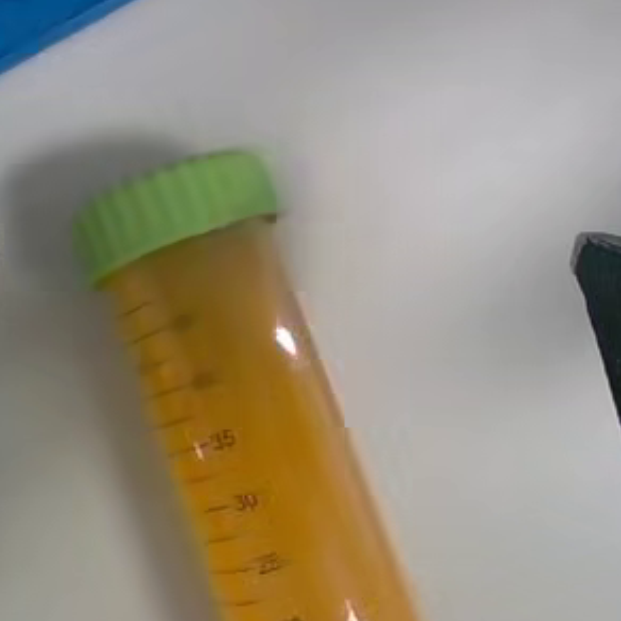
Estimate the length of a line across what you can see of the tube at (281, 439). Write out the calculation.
Physical size ≈ 2.9 cm
Opposite edges: (170, 477), (344, 419)
Size in the image = √((344 - 170)² + (477 - 419)²) = 183 px
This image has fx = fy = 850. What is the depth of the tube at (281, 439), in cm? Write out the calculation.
Distance from the camera = focal length · physical size / size in the image = 850 · 2.9 / 183 = 13.5 cm
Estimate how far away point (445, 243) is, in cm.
15.8
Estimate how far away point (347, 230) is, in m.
0.16
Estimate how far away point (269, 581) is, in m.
0.12
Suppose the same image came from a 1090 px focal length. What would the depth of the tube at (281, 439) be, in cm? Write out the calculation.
Distance from the camera = focal length · physical size / size in the image = 1090 · 2.9 / 183 = 17.3 cm
